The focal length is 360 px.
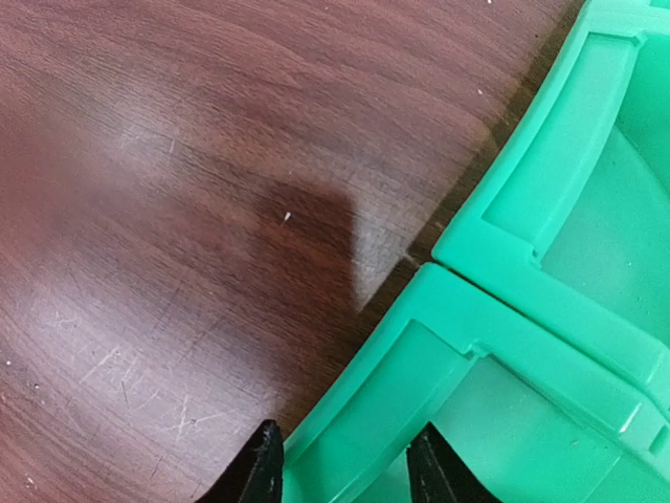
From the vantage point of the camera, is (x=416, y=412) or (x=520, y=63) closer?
(x=416, y=412)

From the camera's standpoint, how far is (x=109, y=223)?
120mm

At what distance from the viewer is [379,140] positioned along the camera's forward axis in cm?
12.5

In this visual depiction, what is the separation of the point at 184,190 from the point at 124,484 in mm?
140

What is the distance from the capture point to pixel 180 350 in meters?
0.12

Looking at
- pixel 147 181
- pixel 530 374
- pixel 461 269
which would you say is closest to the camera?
pixel 530 374

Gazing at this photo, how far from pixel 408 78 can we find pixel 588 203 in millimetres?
94

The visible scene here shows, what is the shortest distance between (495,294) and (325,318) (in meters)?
0.06

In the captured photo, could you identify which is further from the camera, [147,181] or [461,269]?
[147,181]

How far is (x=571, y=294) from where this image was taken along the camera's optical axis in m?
0.07

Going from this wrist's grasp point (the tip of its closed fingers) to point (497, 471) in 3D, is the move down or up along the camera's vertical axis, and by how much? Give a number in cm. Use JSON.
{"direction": "down", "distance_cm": 4.7}

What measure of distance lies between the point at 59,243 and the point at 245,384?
0.10 meters

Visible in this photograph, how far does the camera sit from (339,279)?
0.12 meters

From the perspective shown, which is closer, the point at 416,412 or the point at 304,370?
the point at 416,412

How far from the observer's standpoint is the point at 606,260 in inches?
5.09

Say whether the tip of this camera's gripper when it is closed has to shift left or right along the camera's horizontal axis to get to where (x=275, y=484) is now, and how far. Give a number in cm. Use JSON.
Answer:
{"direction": "left", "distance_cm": 2.0}

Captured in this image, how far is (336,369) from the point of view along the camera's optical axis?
125 mm

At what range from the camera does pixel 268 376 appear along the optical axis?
0.12 m

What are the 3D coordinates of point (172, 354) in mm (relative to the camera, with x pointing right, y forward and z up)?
(-64, 122, -40)

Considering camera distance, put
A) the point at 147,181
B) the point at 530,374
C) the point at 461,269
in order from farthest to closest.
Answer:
1. the point at 147,181
2. the point at 461,269
3. the point at 530,374

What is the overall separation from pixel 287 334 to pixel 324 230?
0.04 meters

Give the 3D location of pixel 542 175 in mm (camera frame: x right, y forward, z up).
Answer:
(57, 87, 21)

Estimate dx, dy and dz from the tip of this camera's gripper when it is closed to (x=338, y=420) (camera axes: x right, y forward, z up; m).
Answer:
(-0.002, 0.000, 0.006)

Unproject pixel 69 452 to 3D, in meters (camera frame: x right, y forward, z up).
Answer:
(-0.133, 0.119, -0.100)

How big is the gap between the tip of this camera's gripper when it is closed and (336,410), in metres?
0.009

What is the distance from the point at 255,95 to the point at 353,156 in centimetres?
4.4

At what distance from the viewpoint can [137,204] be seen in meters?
0.12
